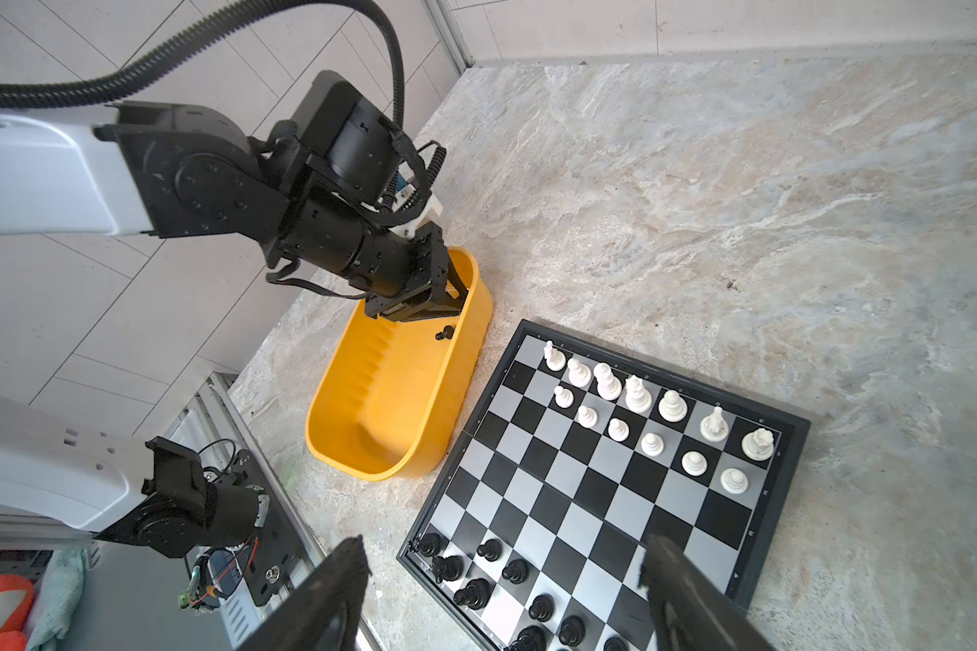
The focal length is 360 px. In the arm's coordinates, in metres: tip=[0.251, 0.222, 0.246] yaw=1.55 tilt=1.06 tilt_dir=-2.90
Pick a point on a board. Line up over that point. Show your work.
Board: at (537, 484)
Spot straight below the gripper: (622, 571)
Gap right in the picture ≈ -0.060 m
Gap up in the picture ≈ 0.062 m
Picture right, in the arm's axes = (cos(yaw), sin(yaw)) = (cos(1.55), sin(1.55)) = (0.021, 1.000)
Picture up, in the arm's axes = (-sin(yaw), cos(yaw)) = (-1.000, 0.021)
Move = gap right × picture right + gap up × picture up = -0.060 × (0.021, 1.000) + 0.062 × (-1.000, 0.021) = (-0.063, -0.059) m
Goal = tip + move = (0.251, 0.222) + (-0.063, -0.059) = (0.188, 0.163) m
Distance to move = √((-0.063)² + (-0.059)²) = 0.086 m
Lined up already (within 0.02 m)? 0.086 ≥ 0.02, so no
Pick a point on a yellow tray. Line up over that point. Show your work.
Yellow tray: at (396, 381)
Spot straight below the gripper: (622, 571)
Gap right in the picture ≈ -0.243 m
Gap up in the picture ≈ 0.198 m
Picture right, in the arm's axes = (cos(yaw), sin(yaw)) = (cos(1.55), sin(1.55)) = (0.021, 1.000)
Picture up, in the arm's axes = (-sin(yaw), cos(yaw)) = (-1.000, 0.021)
Move = gap right × picture right + gap up × picture up = -0.243 × (0.021, 1.000) + 0.198 × (-1.000, 0.021) = (-0.203, -0.239) m
Goal = tip + move = (0.251, 0.222) + (-0.203, -0.239) = (0.048, -0.017) m
Distance to move = √((-0.203)² + (-0.239)²) = 0.314 m
Lined up already (within 0.02 m)? 0.314 ≥ 0.02, so no
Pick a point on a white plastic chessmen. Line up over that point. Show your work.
White plastic chessmen: at (609, 387)
Spot straight below the gripper: (622, 571)
Gap right in the picture ≈ 0.013 m, after correcting for the viewing angle (in raw pixels, the point is left of the landing spot)
Gap up in the picture ≈ 0.125 m
Picture right, in the arm's axes = (cos(yaw), sin(yaw)) = (cos(1.55), sin(1.55)) = (0.021, 1.000)
Picture up, in the arm's axes = (-sin(yaw), cos(yaw)) = (-1.000, 0.021)
Move = gap right × picture right + gap up × picture up = 0.013 × (0.021, 1.000) + 0.125 × (-1.000, 0.021) = (-0.125, 0.016) m
Goal = tip + move = (0.251, 0.222) + (-0.125, 0.016) = (0.126, 0.238) m
Distance to move = √((-0.125)² + 0.016²) = 0.126 m
Lined up already (within 0.02 m)? 0.126 ≥ 0.02, so no
